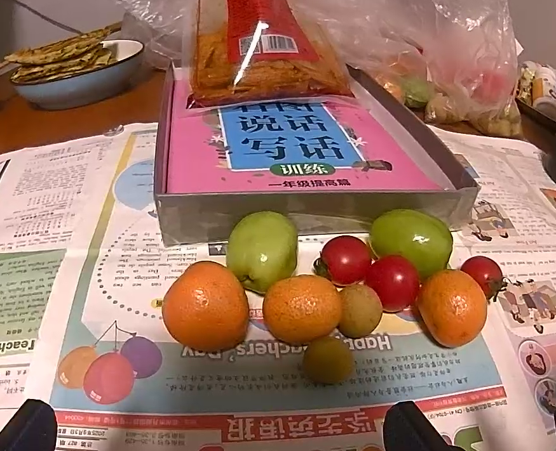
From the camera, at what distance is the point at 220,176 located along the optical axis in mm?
293

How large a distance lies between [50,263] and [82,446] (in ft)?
0.428

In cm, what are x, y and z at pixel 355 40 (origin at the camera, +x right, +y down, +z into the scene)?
(9.5, -21.8, 41.9)

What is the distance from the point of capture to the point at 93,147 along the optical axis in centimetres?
34.5

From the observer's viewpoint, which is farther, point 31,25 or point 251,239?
point 31,25

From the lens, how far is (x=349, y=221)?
0.256 m

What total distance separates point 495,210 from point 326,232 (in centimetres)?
17.3

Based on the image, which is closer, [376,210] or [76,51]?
[376,210]

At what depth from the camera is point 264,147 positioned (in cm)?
33.3

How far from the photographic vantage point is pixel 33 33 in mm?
1069

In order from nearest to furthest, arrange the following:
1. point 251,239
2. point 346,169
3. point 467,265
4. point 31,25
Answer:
1. point 251,239
2. point 467,265
3. point 346,169
4. point 31,25

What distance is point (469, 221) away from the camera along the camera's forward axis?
0.301 meters

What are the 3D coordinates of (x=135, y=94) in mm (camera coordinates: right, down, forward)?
(-171, -170, 451)

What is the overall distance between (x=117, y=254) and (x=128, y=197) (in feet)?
0.212

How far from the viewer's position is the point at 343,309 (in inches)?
7.70

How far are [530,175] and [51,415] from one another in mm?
485

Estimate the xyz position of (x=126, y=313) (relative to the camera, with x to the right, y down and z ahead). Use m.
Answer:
(-0.084, 0.047, 0.201)

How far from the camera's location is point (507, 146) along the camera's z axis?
0.434 m

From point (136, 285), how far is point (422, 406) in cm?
17.3

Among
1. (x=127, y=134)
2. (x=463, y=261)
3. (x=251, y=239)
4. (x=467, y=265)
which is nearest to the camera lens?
(x=251, y=239)

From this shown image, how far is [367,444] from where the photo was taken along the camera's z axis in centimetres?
15.6

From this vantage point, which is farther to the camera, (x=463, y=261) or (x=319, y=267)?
(x=463, y=261)

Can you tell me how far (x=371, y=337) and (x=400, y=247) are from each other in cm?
5.6
